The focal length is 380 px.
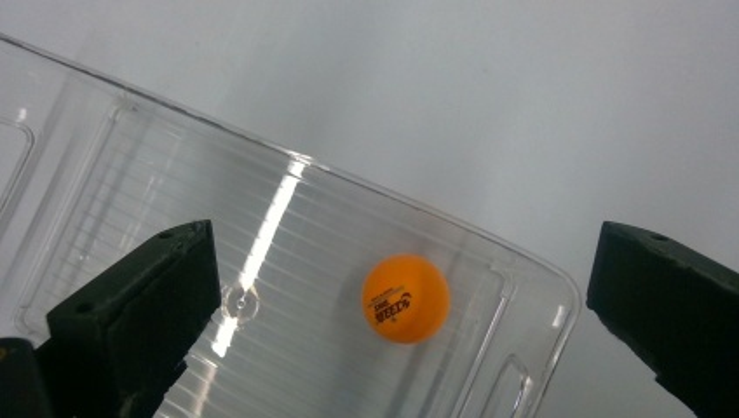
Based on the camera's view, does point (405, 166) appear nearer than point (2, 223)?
Yes

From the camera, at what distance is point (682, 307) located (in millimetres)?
64

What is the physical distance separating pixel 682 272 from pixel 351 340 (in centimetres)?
16.5

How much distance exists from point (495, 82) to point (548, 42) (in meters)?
0.035

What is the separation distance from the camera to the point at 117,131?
232 millimetres

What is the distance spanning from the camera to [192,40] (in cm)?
23.1

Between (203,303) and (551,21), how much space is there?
0.221 m

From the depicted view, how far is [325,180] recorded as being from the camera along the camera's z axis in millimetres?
214

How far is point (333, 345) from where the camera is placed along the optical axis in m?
0.206

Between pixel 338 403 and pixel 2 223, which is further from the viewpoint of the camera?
pixel 2 223

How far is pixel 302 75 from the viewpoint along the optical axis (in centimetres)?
22.1

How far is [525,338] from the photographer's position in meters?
0.196

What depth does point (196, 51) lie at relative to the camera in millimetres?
230

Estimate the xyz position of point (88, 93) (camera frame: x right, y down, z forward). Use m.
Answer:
(-0.178, -0.074, 0.237)

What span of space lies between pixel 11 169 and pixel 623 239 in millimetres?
326

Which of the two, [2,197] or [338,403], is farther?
[2,197]

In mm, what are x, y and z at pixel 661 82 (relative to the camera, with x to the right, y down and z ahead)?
(153, -66, 196)
